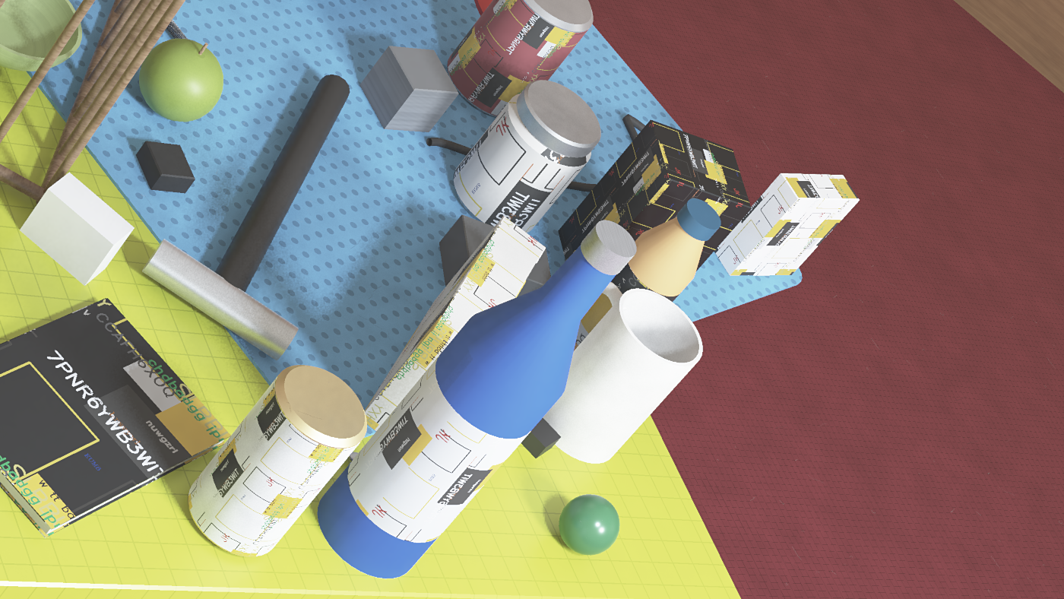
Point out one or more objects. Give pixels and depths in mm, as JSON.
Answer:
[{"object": "block", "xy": [409, 89], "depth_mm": 2368}, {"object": "mug", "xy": [622, 372], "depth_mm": 2201}]

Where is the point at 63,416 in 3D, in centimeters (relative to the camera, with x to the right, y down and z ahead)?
(-29.6, 7.4, 196.1)

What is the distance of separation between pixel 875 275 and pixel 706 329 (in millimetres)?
398

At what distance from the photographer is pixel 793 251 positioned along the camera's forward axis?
2.548m

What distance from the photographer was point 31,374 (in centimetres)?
197.1

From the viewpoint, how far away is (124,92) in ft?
7.336

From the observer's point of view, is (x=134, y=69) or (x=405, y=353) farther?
(x=405, y=353)

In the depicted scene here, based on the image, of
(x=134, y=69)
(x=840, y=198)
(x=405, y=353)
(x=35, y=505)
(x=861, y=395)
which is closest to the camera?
(x=35, y=505)

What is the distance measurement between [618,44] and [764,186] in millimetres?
269

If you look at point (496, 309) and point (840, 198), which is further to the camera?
point (840, 198)

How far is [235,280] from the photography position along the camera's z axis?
2.120 m

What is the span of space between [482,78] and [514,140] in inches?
5.66

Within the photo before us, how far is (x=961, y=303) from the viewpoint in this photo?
412.3cm

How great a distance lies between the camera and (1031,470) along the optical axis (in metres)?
3.940

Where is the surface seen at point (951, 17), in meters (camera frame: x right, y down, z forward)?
(0.633, -0.427, 4.686)

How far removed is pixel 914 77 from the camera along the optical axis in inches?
176.63

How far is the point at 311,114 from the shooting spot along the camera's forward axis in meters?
2.307

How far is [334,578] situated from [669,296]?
0.394 m
